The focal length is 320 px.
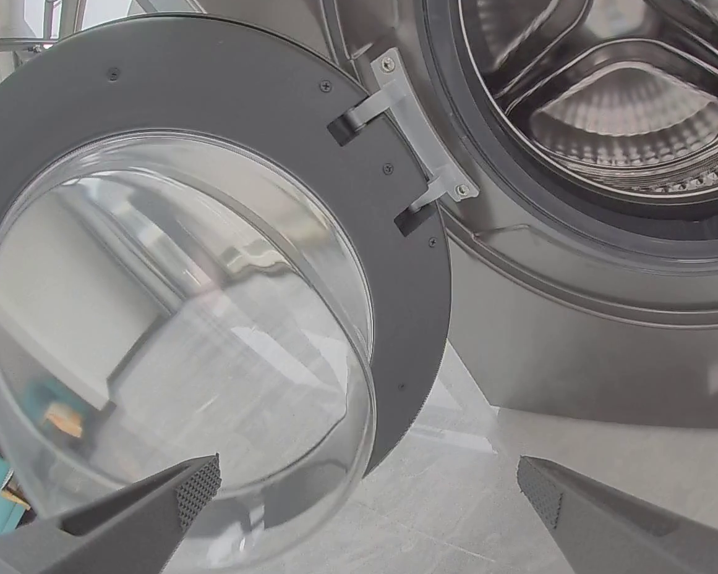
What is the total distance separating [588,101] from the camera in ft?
1.178

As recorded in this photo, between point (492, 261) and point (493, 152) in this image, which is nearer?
point (493, 152)

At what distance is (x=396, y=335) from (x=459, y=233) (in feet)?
0.368

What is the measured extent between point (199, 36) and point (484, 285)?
319 mm

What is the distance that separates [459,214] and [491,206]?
31 mm

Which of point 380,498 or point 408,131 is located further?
point 380,498

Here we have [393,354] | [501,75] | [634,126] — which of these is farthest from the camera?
[501,75]

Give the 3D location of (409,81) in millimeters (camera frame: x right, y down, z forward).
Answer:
(37, -151, 212)

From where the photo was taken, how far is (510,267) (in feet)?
0.942

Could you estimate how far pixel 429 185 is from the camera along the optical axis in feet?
0.771

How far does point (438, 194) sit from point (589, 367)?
278 millimetres

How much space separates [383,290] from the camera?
0.817 feet

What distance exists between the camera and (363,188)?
8.58 inches

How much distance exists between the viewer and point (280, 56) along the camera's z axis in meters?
0.176

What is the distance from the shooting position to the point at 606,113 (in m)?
0.349

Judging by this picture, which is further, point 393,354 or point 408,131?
point 393,354

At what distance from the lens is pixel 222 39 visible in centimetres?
16.1

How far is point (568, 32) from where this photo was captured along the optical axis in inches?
11.98

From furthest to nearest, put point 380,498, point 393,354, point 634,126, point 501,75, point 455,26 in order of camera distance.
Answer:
point 380,498 → point 501,75 → point 634,126 → point 393,354 → point 455,26

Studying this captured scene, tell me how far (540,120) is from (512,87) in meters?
0.067

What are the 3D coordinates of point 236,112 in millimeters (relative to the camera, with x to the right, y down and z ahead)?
(-76, -109, 180)

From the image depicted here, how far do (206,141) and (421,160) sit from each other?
16.3cm

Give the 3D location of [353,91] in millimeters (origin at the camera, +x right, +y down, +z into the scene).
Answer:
(-4, -132, 197)
